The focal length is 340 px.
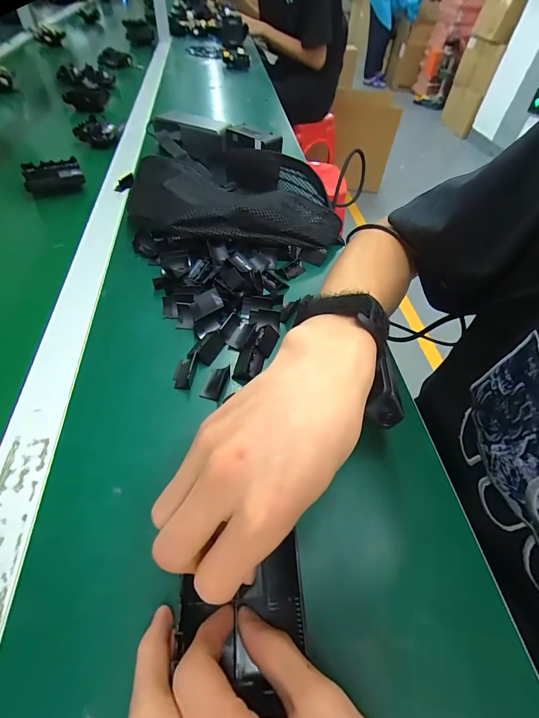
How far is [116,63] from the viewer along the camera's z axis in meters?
0.96

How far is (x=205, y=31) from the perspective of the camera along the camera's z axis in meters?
1.25

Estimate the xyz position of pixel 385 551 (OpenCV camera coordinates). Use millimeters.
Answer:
(90, 150, 266)

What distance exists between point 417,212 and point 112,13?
2389 mm

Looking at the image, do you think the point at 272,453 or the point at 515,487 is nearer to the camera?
the point at 272,453

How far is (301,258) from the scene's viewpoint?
424mm

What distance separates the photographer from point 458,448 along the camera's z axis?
0.861ft

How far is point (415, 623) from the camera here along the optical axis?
233mm

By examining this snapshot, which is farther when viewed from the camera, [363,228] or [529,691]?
[363,228]

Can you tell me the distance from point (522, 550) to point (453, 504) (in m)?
0.05

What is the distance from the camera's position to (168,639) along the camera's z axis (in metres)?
0.17

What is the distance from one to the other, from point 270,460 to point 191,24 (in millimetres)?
1716

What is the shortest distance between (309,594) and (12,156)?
1.61 metres

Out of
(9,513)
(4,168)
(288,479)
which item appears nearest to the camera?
(288,479)

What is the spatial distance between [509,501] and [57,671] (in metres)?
0.28

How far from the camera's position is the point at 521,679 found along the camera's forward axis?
0.649ft

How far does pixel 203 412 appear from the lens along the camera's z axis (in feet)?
0.95

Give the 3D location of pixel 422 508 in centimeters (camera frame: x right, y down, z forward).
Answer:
(12.2, 12.0, 27.3)

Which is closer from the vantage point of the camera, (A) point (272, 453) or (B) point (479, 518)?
(A) point (272, 453)

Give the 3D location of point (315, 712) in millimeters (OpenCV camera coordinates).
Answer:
(19, 144, 140)

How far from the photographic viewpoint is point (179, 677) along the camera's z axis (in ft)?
0.48

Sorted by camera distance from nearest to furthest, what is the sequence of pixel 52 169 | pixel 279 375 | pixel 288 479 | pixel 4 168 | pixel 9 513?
pixel 288 479
pixel 279 375
pixel 9 513
pixel 52 169
pixel 4 168

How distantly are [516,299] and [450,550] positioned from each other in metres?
0.19
